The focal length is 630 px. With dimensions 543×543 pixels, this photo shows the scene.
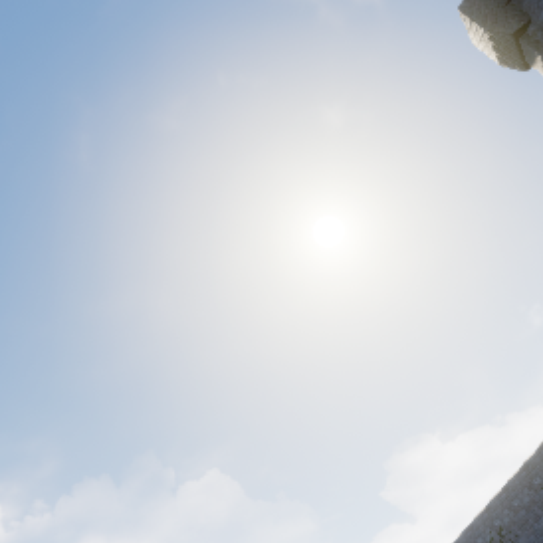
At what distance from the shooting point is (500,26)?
14.5 metres

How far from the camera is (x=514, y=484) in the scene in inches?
854

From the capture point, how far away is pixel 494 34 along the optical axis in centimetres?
1469

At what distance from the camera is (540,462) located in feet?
67.2

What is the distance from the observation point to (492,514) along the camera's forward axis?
2295 centimetres
